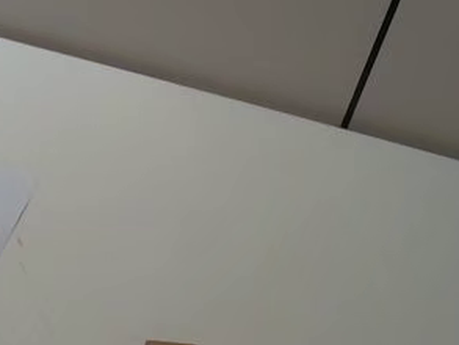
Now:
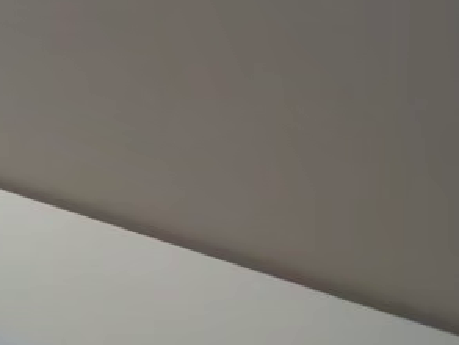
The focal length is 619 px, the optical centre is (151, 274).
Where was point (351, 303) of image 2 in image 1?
[195, 90]
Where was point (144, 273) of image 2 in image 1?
out of view
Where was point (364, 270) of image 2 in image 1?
[206, 55]
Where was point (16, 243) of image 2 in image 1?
out of view
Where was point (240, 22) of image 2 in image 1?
out of view
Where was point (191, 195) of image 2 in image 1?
out of view
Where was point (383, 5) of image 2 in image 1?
out of view
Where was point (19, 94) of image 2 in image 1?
out of view
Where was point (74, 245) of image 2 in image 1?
out of view
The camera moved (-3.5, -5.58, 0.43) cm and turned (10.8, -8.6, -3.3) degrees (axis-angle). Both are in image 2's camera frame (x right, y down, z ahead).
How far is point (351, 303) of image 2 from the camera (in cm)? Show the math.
Match in image 1: (195, 90)
Lens distortion: small
Without the rotation = (195, 90) rotated by (-10.8, 8.6, 3.3) degrees = (294, 214)
Disparity in y = 214 - 303 = -89 px
Pixels from centre = 214 - 274 = -60 px
Depth = (focal length · move down - pixels from centre · move ahead) / disparity = (619 · (-5.58) - (-60) · 0.43) / (-89) = (-3454.02 - (-25.8)) / (-89) = -3428.22 / (-89) = 38.5 cm
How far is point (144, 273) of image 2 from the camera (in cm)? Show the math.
Match in image 1: out of view, so can't triangulate
Depth ≈ 39.3 cm
